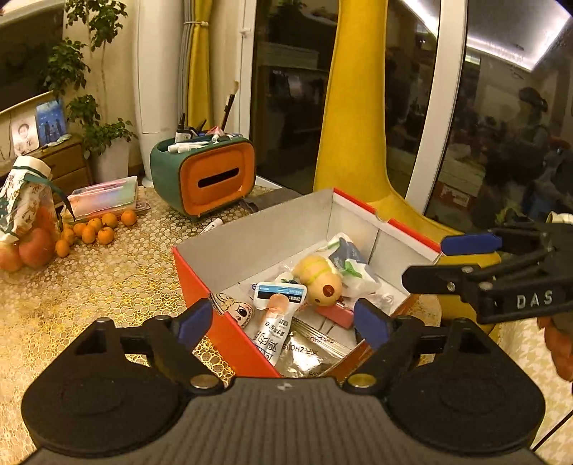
1. Say the depth of the white pouch @ (273, 322).
277 mm.
2. the depth at the point at (108, 194)?
506 mm.
3. Tell me the distance from the viewpoint to the yellow plush toy @ (318, 276).
316 mm.
4. Find the distance between the green-and-orange organiser @ (207, 175) and the camera.
488 mm.
5. Order the point at (226, 31) and the silver foil packet @ (311, 353) by distance to the camera: which is closest?
The silver foil packet @ (311, 353).
6. What depth would a depth sensor at the camera report for the point at (299, 205)?
405 mm.
7. How much distance separates the camera from the point at (241, 371)?
253 mm.
